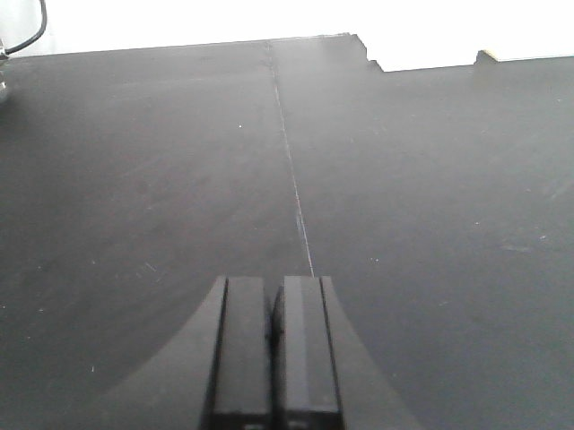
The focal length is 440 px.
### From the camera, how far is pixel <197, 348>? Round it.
Its depth is about 8 centimetres.

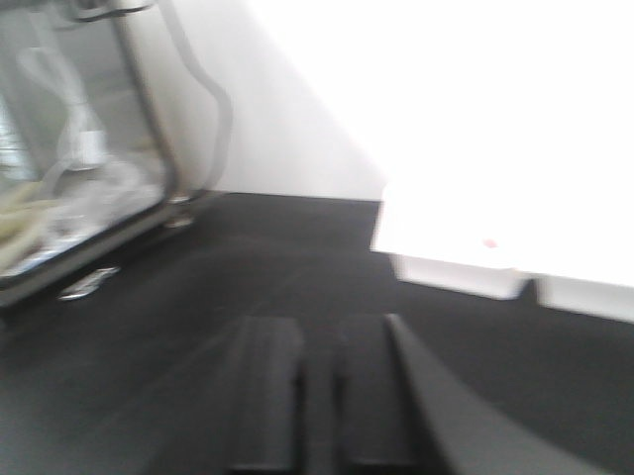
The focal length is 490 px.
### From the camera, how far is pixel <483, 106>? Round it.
Its depth is about 64 centimetres.

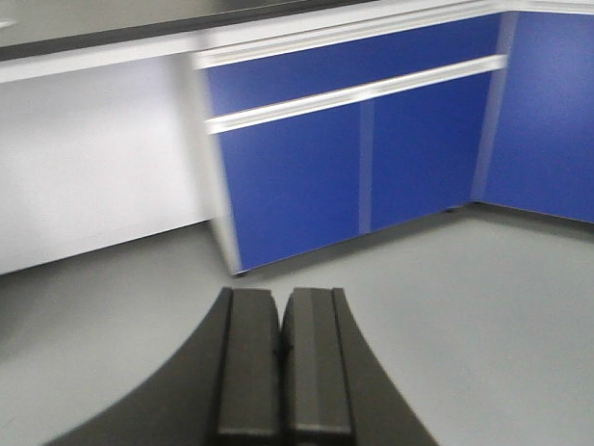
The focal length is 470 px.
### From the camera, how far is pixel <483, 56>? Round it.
Its depth is about 115 centimetres.

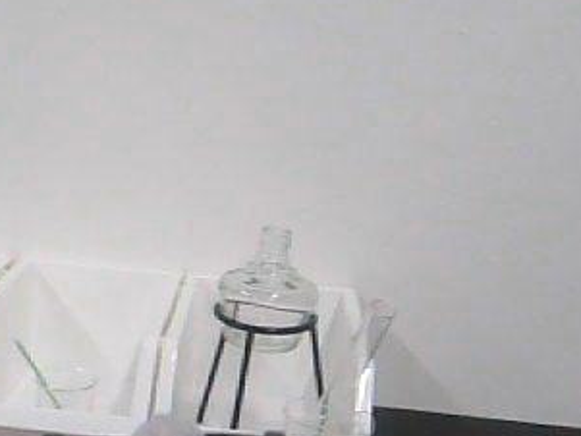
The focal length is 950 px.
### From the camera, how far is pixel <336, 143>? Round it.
Its depth is about 84 centimetres.

